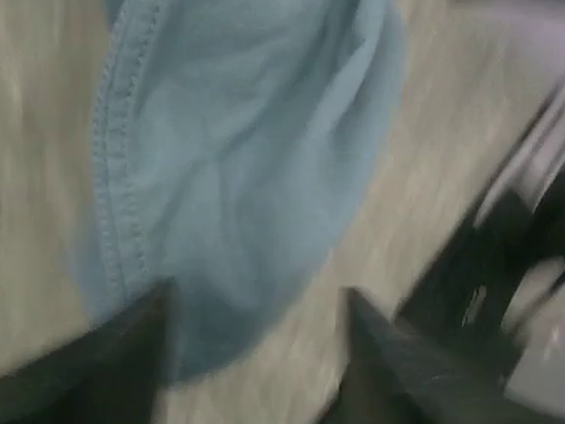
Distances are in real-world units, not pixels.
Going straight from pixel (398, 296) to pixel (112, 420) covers 43 centimetres.
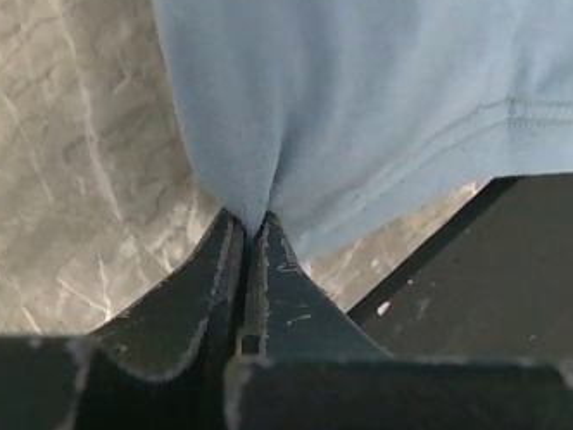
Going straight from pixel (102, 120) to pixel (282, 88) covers 5 centimetres.
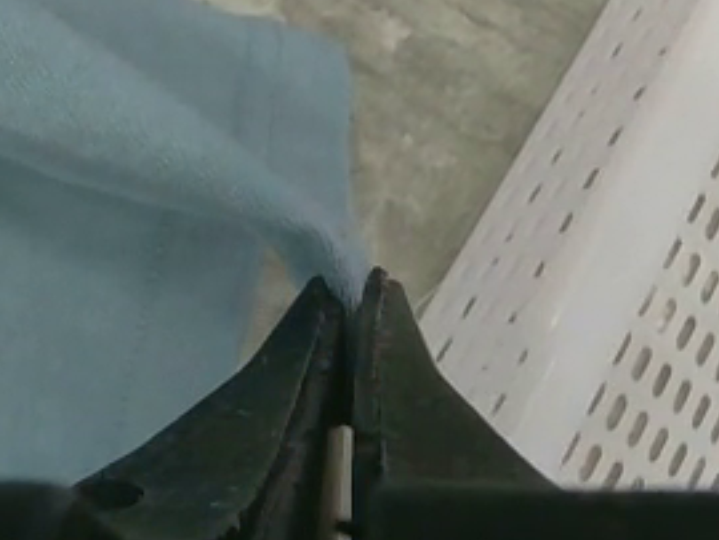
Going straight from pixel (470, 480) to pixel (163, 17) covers 17 centimetres.
